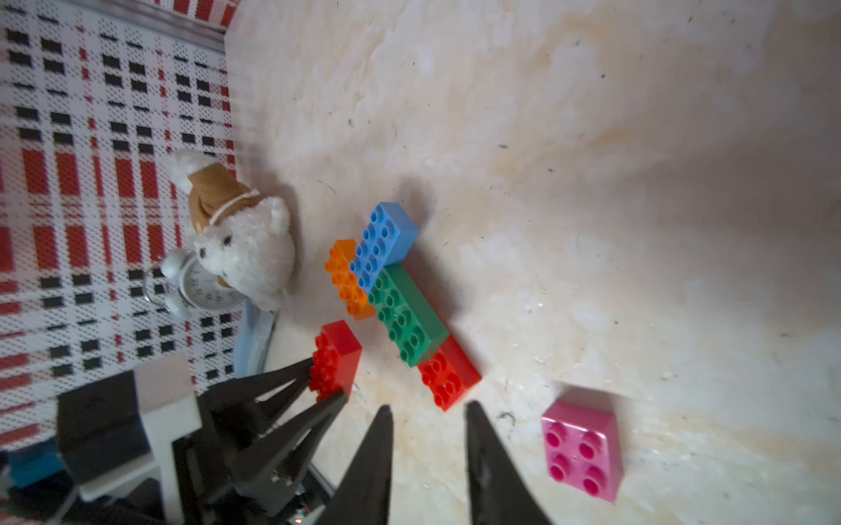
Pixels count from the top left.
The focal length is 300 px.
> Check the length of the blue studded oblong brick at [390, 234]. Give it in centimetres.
~6.7 cm
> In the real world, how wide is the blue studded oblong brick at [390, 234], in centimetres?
~3.4 cm
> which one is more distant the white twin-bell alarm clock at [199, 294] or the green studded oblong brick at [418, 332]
the white twin-bell alarm clock
